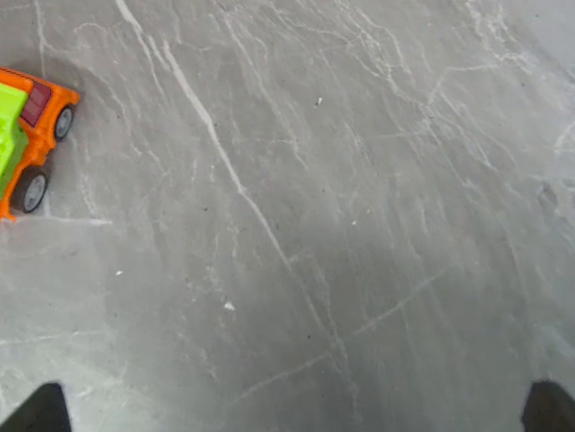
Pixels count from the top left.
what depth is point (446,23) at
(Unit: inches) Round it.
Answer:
About 8 in.
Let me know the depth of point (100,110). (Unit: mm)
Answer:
Looks like 193 mm.
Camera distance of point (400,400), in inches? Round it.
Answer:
Roughly 7 in from the viewpoint.
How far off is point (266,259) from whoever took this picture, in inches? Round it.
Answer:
The camera is 7 in from point (266,259).
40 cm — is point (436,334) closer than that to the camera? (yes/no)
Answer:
yes
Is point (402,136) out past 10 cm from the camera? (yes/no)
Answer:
yes
